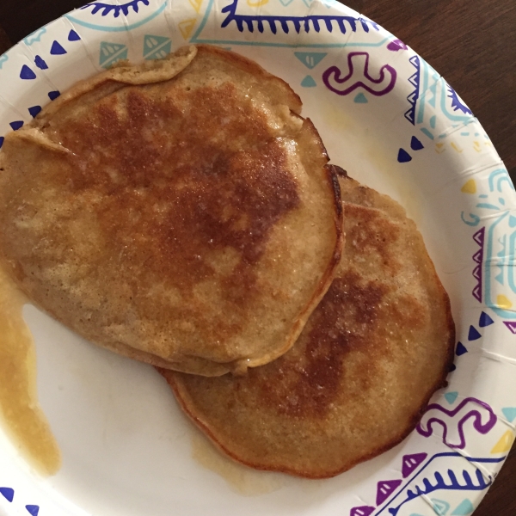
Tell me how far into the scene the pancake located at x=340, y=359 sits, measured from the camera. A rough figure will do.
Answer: 11 in.
